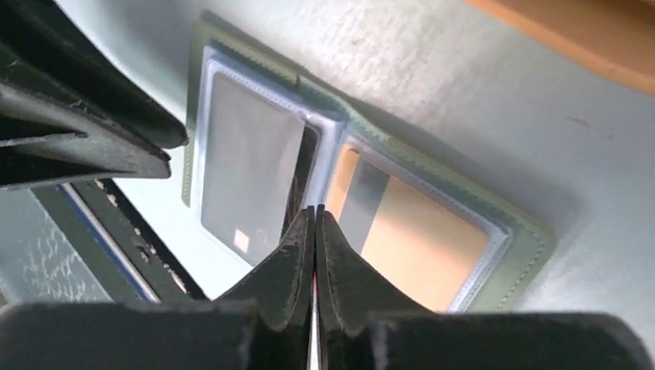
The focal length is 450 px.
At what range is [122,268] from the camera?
0.349 m

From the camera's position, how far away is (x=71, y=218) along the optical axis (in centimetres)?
37.2

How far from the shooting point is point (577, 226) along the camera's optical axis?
128 mm

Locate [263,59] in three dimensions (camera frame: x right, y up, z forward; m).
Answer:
(-0.025, 0.048, 0.171)

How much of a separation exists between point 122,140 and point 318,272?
0.398ft

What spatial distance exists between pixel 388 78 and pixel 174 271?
0.220m

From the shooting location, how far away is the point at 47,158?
7.45 inches

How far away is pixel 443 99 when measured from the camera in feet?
0.448

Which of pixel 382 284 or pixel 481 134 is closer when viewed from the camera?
pixel 382 284

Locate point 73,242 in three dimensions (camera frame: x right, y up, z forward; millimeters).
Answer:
(-225, -51, 393)

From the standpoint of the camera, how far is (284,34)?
0.537ft

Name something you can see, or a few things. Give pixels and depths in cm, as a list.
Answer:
- tan card (421, 235): 15.0 cm
- grey card (244, 152): 18.9 cm

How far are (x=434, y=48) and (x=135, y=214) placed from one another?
0.804ft

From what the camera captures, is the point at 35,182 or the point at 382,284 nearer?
the point at 382,284

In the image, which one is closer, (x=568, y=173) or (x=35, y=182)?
(x=568, y=173)

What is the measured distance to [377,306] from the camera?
76 millimetres

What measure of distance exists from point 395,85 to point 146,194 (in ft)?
0.651

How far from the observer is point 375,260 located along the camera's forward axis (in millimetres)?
168
